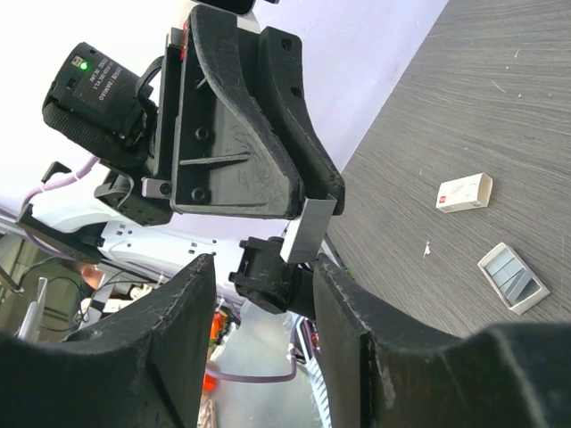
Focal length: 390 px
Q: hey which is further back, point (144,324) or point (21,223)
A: point (21,223)
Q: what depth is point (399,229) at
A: 49.6 centimetres
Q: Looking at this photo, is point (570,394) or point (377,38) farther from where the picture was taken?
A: point (377,38)
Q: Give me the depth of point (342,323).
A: 8.8 centimetres
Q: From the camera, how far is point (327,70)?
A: 72.5 centimetres
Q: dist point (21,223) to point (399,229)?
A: 46.7 centimetres
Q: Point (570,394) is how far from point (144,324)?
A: 7.2 centimetres
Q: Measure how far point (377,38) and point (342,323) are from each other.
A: 73.0 centimetres
